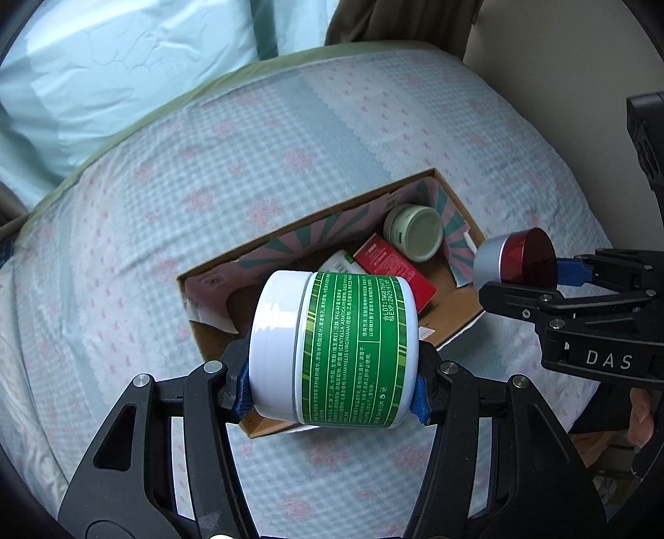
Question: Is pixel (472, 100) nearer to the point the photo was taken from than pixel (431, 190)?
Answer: no

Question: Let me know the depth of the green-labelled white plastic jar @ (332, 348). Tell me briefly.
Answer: About 0.07m.

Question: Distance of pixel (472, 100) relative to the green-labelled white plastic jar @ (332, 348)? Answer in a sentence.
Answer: I get 0.65m.

